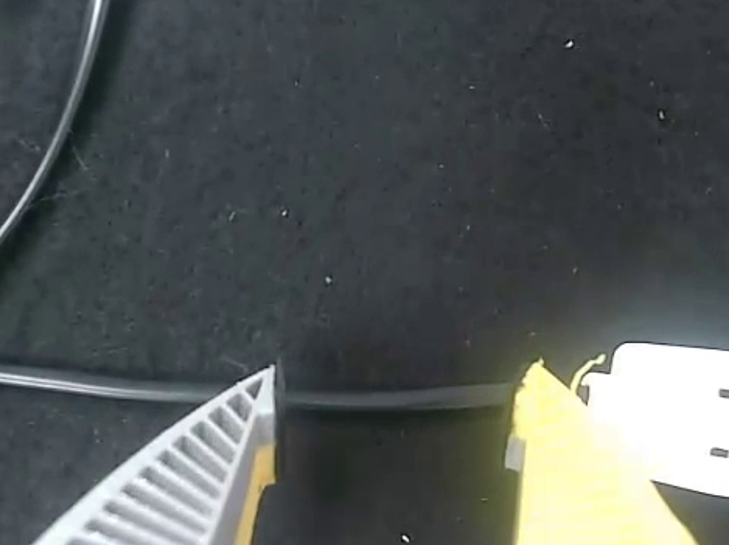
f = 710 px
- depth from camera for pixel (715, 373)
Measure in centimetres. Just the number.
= 14.5
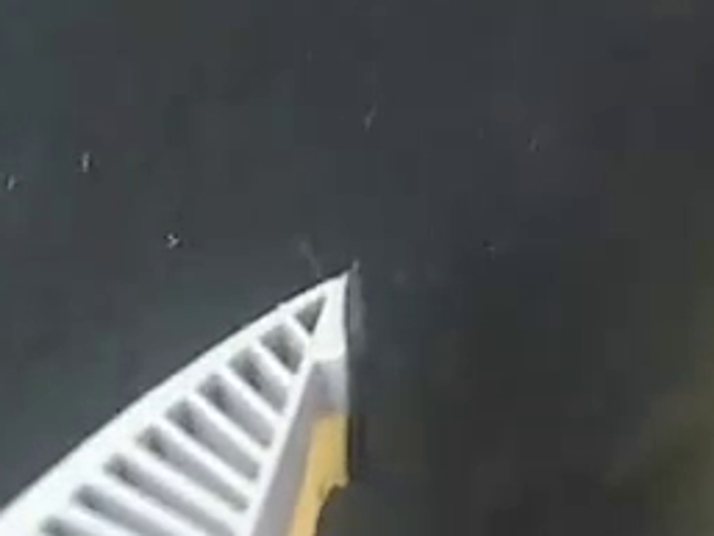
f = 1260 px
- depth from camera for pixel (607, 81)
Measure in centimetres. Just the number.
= 20.7
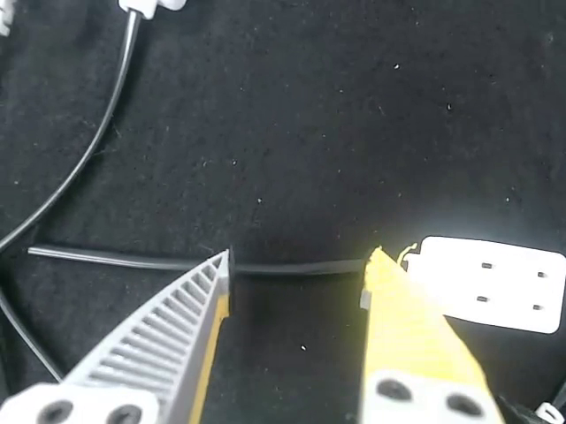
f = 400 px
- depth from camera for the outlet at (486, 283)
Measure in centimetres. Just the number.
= 14.3
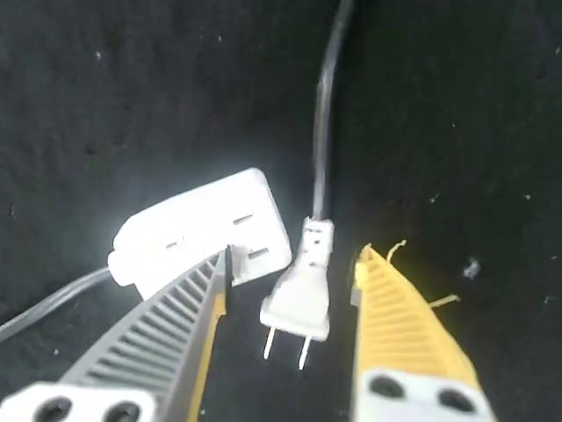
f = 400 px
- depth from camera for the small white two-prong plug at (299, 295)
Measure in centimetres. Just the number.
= 13.8
